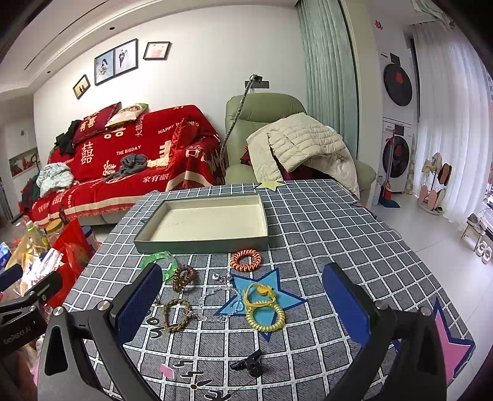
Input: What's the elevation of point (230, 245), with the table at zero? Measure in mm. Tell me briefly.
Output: It's 19mm up.
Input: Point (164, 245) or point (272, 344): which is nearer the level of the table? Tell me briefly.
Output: Point (272, 344) is lower.
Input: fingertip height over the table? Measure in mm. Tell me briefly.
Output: I'd estimate 156mm.
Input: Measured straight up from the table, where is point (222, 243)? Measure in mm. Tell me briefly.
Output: It's 25mm up.
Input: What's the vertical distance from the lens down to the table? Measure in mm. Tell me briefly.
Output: It's 249mm up.
